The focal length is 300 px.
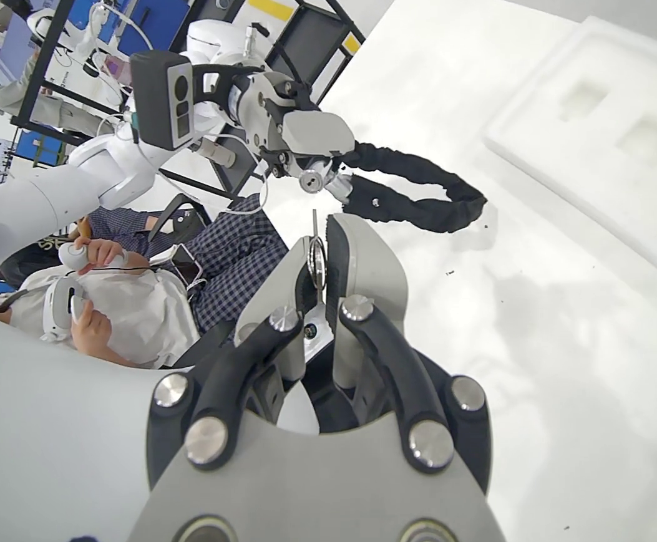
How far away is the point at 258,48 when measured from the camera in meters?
0.284

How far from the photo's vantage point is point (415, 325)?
18.76 inches

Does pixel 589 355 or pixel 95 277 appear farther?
pixel 95 277

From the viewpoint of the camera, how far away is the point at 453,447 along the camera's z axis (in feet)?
0.212

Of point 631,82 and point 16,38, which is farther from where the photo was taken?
point 16,38

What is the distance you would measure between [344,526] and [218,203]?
6.992ft

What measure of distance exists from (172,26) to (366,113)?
5.144 ft

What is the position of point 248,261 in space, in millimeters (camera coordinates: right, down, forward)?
(-233, -28, 851)

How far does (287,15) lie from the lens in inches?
67.78

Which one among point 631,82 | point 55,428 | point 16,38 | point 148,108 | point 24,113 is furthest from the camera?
point 16,38

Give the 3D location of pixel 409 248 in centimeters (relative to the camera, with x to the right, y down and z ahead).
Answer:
(13.3, -3.7, 49.4)

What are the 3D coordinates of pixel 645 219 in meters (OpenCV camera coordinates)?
(0.347, -0.053, 0.292)

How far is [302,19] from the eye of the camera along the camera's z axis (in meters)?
1.059

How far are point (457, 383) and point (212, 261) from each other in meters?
0.950

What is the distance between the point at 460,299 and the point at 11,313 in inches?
39.67

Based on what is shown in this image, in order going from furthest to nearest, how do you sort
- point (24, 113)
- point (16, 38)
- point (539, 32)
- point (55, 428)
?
point (16, 38) → point (24, 113) → point (539, 32) → point (55, 428)

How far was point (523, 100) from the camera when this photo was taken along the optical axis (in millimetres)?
370

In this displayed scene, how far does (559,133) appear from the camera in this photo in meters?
0.345

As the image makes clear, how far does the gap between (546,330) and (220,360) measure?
16.78 inches

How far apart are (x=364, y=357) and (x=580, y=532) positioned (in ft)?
1.529

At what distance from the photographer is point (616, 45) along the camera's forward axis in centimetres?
29.9

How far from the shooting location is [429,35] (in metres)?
0.499

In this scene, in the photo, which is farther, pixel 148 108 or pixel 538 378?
pixel 538 378
